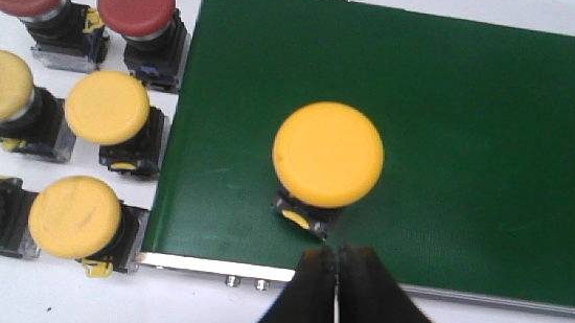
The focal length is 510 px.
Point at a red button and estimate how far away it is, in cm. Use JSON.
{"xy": [136, 0], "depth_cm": 26.2}
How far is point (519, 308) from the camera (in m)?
0.313
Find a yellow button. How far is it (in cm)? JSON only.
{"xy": [328, 146], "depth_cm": 20.3}
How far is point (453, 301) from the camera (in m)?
0.310
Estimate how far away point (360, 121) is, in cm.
20.7
